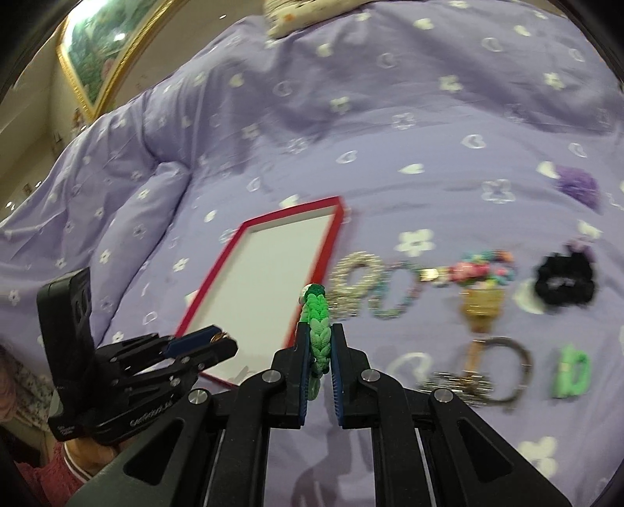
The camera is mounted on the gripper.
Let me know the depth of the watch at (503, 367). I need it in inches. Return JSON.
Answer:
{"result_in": 5.4}
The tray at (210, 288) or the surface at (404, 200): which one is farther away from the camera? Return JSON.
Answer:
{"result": "tray at (210, 288)"}
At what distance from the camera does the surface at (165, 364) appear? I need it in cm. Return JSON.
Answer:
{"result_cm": 23.4}
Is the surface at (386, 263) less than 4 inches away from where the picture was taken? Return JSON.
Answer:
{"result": false}
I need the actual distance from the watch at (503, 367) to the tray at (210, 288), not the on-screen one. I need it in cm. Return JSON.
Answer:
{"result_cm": 40.6}
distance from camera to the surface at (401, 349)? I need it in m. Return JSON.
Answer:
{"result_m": 0.191}
